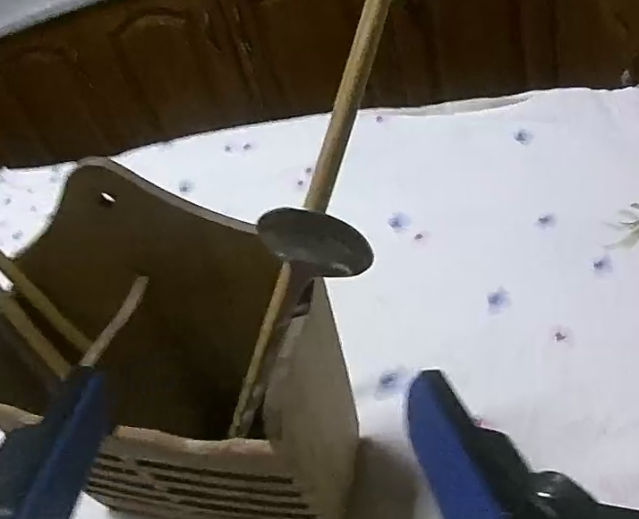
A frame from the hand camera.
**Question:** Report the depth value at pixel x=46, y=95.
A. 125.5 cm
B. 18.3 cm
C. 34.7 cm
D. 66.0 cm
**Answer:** A

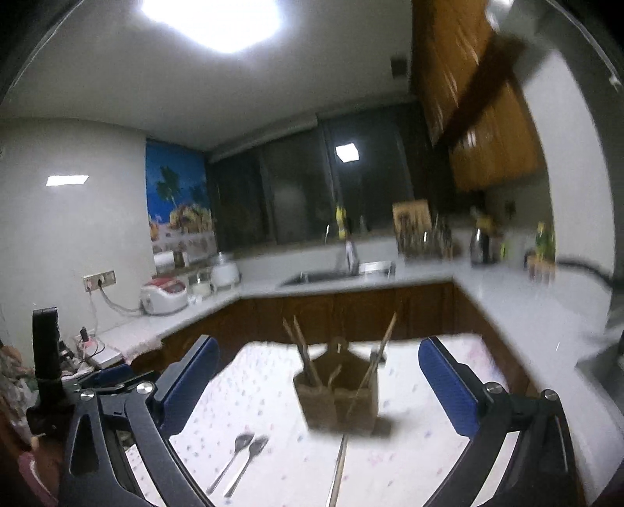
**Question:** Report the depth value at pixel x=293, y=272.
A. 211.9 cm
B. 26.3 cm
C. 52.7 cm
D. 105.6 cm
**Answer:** A

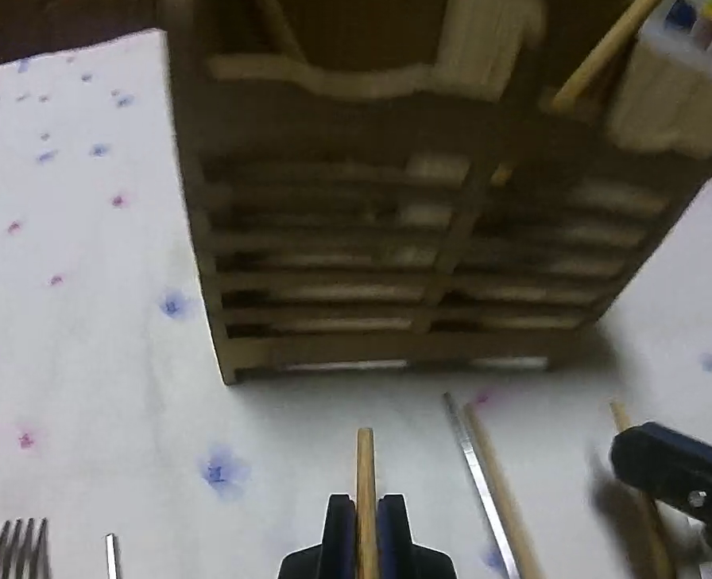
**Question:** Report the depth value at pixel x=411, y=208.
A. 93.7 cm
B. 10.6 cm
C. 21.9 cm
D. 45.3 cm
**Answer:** B

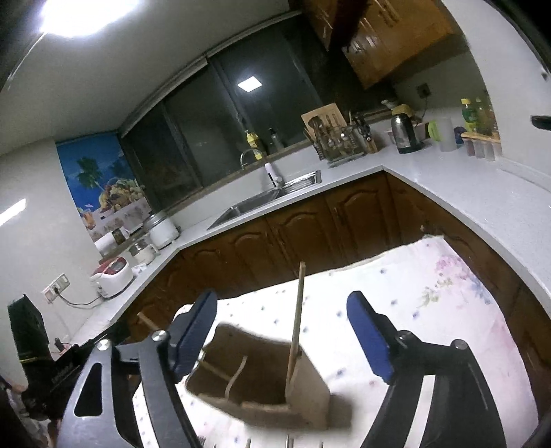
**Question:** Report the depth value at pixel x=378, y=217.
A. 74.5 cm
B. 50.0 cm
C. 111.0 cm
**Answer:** C

